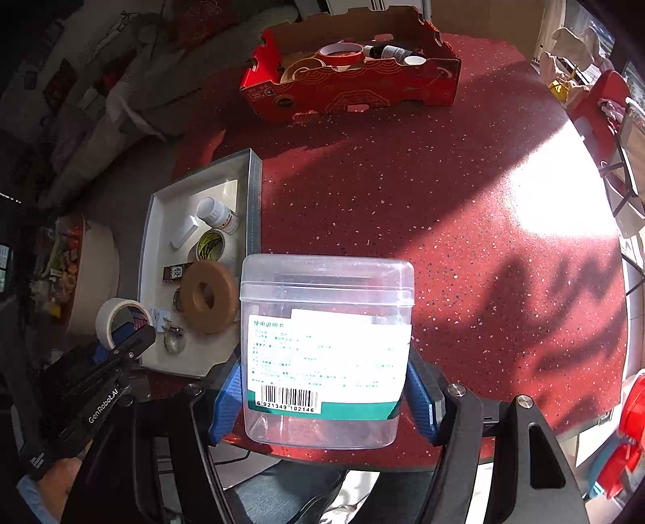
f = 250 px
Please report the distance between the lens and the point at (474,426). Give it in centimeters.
About 5.3 cm.

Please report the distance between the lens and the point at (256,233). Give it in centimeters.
About 28.7 cm.

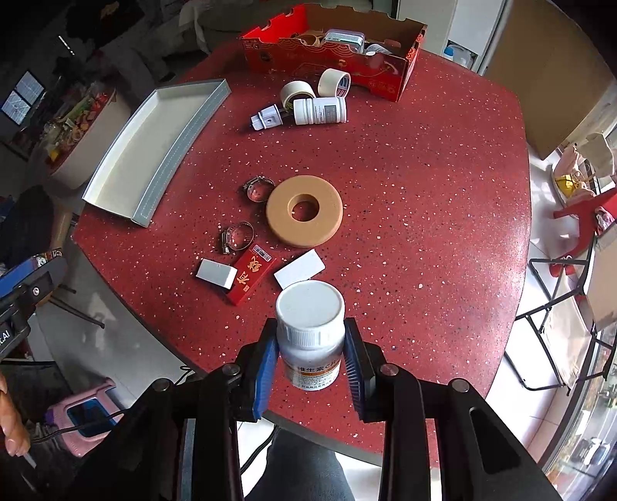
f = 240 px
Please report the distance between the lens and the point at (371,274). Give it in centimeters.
About 25.0 cm.

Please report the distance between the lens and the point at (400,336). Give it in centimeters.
About 23.2 cm.

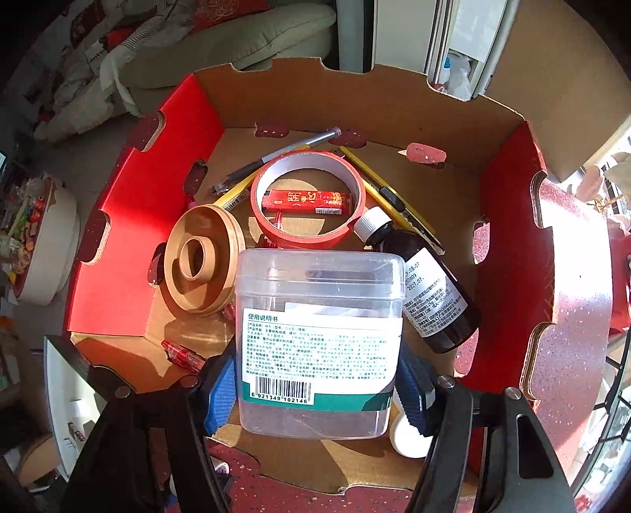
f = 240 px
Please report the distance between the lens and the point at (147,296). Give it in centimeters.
About 18.2 cm.

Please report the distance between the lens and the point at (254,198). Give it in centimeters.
About 15.8 cm.

